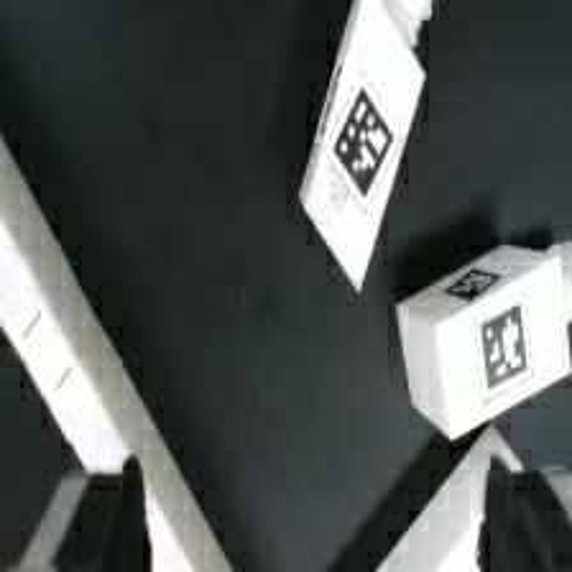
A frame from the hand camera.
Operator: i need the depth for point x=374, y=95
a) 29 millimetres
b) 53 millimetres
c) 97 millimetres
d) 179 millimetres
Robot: d
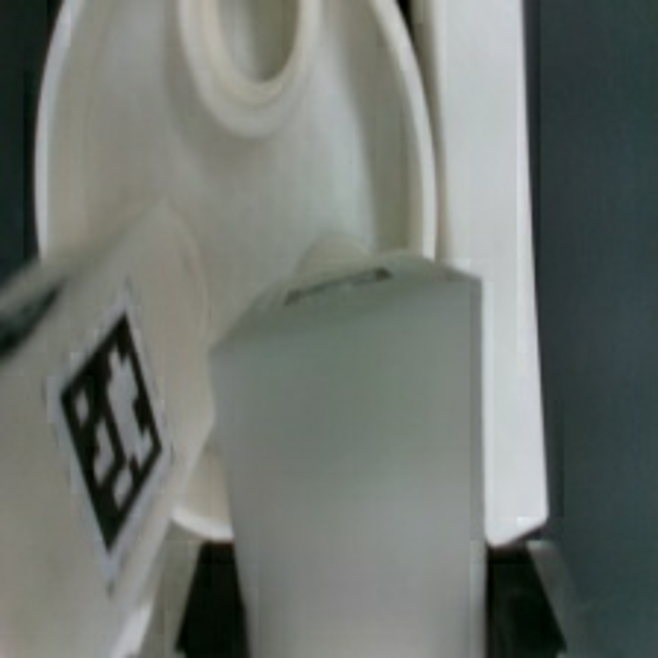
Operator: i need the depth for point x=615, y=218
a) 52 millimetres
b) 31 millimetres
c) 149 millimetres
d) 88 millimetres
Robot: c
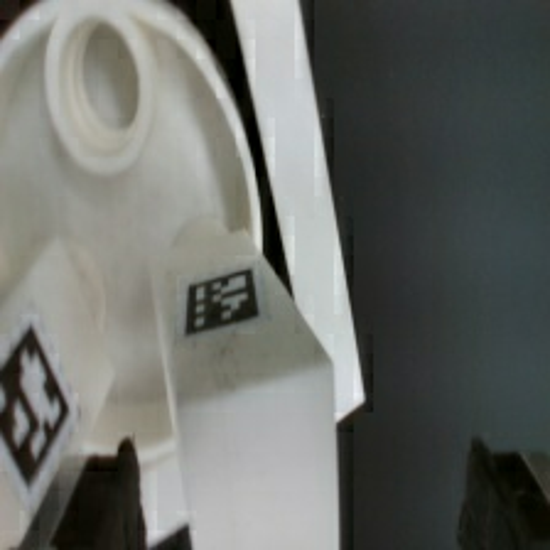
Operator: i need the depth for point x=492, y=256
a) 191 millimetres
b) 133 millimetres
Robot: a
